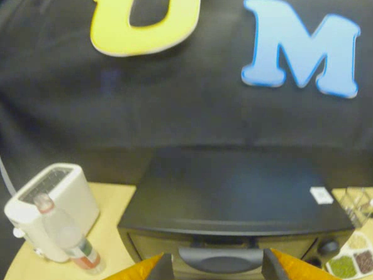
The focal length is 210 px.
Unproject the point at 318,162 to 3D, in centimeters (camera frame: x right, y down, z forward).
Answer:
(44.8, 7.5, 57.5)

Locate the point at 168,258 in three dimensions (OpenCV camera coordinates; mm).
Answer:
(-18, 105, 133)

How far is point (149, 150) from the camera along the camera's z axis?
0.629m

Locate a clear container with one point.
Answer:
(357,206)

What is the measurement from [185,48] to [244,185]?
427mm

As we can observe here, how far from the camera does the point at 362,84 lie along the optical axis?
1.471 ft

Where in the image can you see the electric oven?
[230, 200]

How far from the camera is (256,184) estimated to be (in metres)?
0.299

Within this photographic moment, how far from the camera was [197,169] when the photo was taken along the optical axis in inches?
14.07

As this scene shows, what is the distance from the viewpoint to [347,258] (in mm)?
260

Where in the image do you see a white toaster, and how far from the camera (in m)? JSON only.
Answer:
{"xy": [75, 200], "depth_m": 0.401}

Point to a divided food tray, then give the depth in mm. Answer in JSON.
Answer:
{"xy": [354, 260], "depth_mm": 248}

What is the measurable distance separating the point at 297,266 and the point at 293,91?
1.769 feet

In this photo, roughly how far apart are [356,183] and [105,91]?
1016 mm

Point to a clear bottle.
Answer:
(67, 233)

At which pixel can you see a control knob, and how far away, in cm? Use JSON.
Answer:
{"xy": [328, 246], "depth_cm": 18.7}

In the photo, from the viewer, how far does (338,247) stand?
0.182 m

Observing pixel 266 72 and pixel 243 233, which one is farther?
pixel 266 72

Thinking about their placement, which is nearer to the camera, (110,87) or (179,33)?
(179,33)

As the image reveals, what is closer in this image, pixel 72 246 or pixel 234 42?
pixel 72 246

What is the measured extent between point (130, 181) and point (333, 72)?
80.1 centimetres

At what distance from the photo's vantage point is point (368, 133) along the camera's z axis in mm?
498

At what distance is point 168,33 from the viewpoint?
0.482 meters
